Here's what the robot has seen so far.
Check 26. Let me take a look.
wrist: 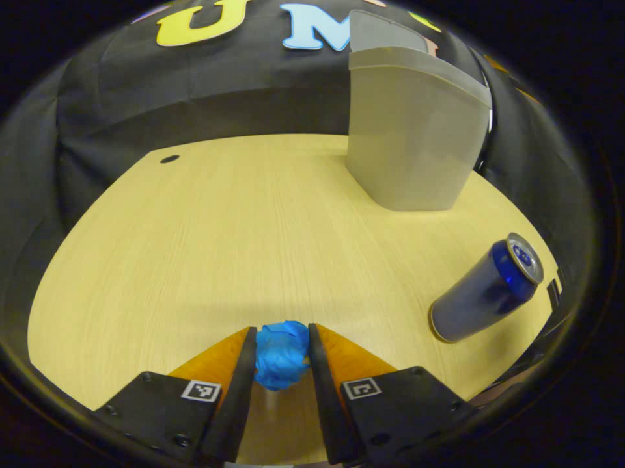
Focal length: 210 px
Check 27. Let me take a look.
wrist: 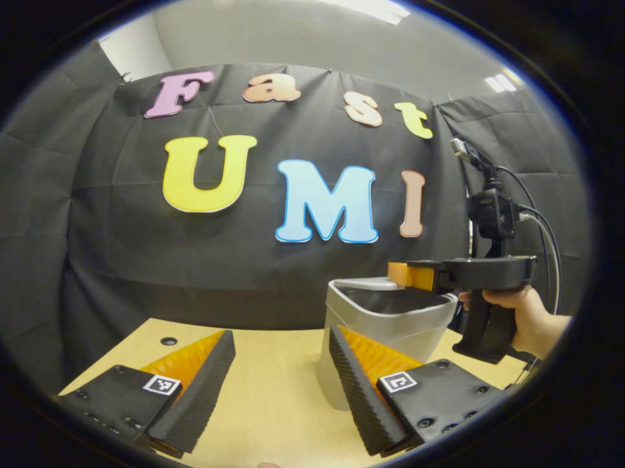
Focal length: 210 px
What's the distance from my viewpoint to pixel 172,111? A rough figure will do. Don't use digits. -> Fifty-eight centimetres.
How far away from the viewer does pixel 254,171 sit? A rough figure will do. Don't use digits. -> Sixty-nine centimetres.
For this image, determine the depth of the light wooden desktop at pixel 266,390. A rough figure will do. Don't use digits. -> Thirty-four centimetres.
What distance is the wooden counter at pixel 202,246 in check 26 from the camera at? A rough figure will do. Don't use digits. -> Twenty-two centimetres.
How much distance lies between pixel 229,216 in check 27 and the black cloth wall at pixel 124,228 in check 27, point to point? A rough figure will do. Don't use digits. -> Forty-two centimetres.
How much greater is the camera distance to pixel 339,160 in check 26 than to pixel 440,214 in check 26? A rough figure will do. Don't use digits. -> Twelve centimetres.
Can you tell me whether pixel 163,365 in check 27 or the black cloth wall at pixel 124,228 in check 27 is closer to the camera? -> Pixel 163,365 in check 27.
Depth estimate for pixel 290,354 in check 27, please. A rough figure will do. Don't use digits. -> Fifty-two centimetres.
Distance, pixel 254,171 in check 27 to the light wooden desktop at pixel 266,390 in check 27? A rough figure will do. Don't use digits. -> Seventy-six centimetres.
